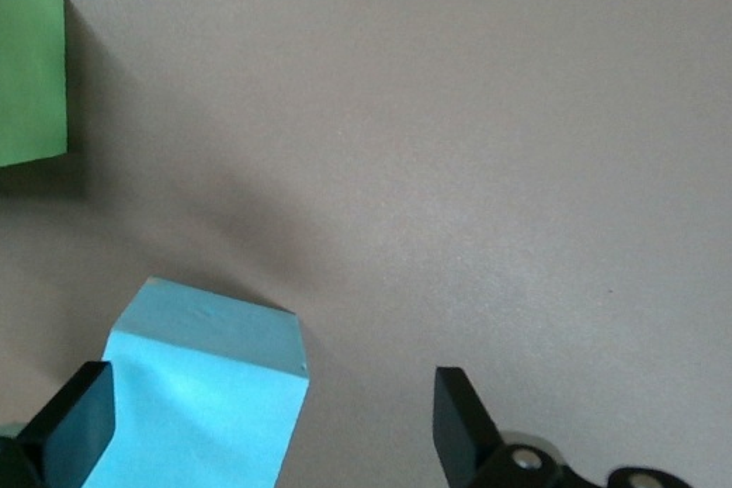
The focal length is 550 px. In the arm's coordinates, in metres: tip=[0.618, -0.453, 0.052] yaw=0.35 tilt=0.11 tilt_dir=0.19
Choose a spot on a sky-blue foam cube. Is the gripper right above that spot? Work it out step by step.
Sky-blue foam cube: pixel (208, 407)
Spot straight below the gripper: (275, 393)
Offset right in the image ≈ -0.020 m
Offset up in the image ≈ -0.002 m
Image right, in the arm's axes = (cos(yaw), sin(yaw)) = (cos(0.35), sin(0.35)) = (0.939, 0.343)
Image up, in the arm's axes = (-sin(yaw), cos(yaw)) = (-0.343, 0.939)
Move = offset right × image right + offset up × image up = -0.020 × (0.939, 0.343) + (-0.002) × (-0.343, 0.939) = (-0.018, -0.009) m
Goal = tip + move = (0.618, -0.453) + (-0.018, -0.009) = (0.600, -0.462) m
Length of the move = √((-0.018)² + (-0.009)²) = 0.02012 m
Lined up (within 0.02 m)? 0.02012 ≥ 0.02, so no
